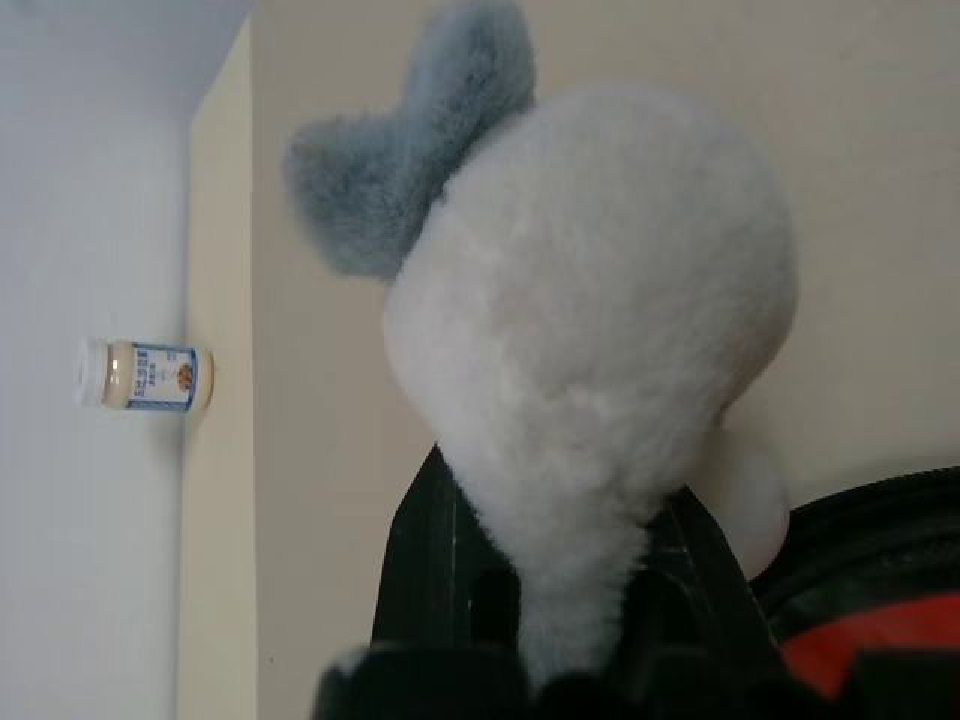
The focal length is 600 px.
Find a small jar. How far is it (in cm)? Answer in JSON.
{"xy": [144, 377], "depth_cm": 49.5}
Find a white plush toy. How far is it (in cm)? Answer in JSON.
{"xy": [600, 362], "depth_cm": 5.8}
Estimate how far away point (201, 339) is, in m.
0.575
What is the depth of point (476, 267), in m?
0.063
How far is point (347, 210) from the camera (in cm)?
7.1
